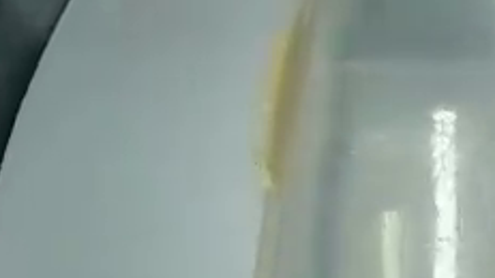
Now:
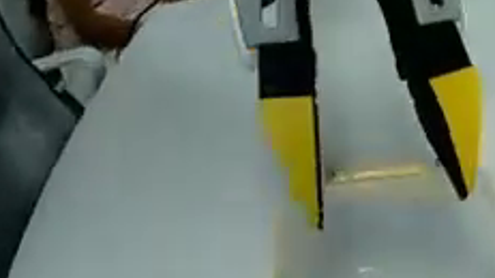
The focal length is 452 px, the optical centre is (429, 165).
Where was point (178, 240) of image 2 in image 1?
[189, 87]
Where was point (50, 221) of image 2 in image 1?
[57, 65]
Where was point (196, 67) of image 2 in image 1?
out of view
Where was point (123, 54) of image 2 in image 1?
out of view
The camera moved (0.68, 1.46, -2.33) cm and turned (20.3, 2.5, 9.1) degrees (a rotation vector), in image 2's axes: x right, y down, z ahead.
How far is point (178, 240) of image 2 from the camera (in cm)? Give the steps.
Match in image 1: (189, 87)
Lens distortion: too large to triangulate
Estimated depth: about 27.1 cm
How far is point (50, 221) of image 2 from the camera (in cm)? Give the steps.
Match in image 1: (57, 65)
Lens distortion: too large to triangulate
Estimated depth: about 27.3 cm
